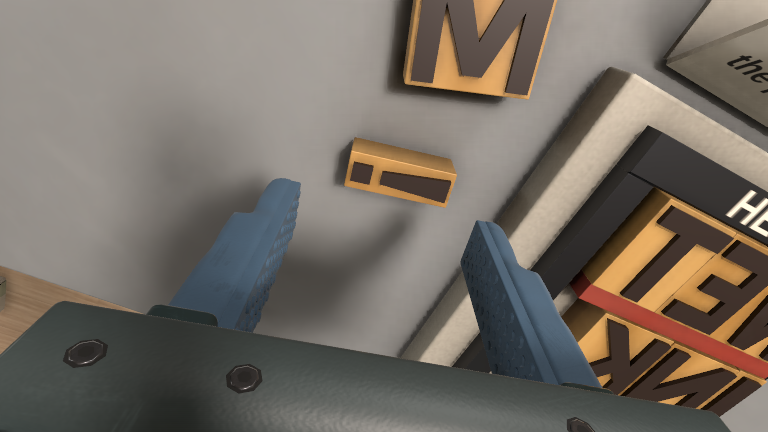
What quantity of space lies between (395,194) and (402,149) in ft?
0.080

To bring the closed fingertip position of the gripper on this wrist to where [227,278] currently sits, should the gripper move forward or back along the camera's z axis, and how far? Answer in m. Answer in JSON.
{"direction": "back", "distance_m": 0.062}

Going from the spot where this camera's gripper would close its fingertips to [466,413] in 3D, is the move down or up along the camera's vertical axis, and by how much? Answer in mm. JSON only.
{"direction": "down", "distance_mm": 26}

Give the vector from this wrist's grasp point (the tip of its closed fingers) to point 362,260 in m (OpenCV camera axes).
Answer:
(-0.013, 0.023, 0.083)

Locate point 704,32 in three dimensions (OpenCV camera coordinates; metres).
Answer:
(0.138, -0.079, 0.175)

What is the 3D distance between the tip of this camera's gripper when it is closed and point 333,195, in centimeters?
7.1

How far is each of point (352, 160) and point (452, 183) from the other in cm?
4.8

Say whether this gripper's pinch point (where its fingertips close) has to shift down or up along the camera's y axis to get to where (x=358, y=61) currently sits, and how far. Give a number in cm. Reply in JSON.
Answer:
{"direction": "up", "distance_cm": 7.3}

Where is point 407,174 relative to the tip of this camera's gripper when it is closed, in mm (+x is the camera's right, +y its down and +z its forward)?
(11, -22, 35)

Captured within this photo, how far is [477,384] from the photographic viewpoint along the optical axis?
0.065m

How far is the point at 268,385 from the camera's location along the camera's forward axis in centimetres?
5.6

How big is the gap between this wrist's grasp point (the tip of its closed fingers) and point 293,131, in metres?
0.079

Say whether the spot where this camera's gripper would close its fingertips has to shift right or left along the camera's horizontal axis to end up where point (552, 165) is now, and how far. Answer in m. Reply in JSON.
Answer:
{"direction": "right", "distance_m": 0.080}

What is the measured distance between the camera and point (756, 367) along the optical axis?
218 mm

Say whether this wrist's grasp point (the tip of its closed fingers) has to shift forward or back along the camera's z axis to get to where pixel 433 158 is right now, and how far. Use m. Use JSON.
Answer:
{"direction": "forward", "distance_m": 0.047}

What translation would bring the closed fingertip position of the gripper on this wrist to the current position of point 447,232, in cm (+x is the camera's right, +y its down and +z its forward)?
(3.5, 0.6, 7.4)

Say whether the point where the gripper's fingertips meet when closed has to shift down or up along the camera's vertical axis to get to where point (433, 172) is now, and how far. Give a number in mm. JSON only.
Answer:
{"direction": "up", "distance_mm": 23}

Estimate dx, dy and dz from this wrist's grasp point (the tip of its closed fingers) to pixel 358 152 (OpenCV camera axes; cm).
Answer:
(-1.2, -3.2, 3.1)

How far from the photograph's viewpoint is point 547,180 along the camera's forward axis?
0.192 meters

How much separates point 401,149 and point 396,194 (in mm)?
24
